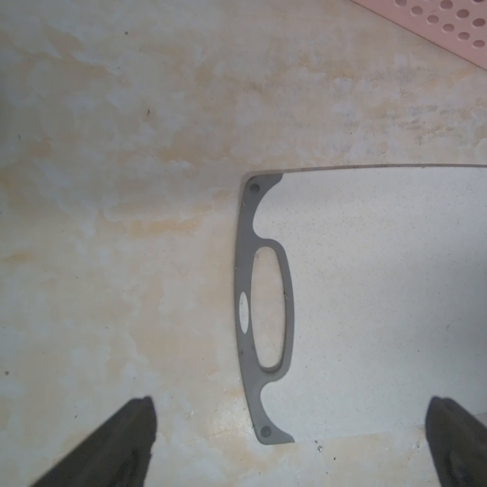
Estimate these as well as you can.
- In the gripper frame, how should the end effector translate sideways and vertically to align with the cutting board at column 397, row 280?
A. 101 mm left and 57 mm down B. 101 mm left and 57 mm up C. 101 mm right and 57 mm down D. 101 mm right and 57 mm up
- C
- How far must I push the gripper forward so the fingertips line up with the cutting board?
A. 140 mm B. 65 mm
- A
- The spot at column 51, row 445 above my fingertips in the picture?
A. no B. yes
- A
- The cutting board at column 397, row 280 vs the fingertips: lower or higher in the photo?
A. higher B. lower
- A
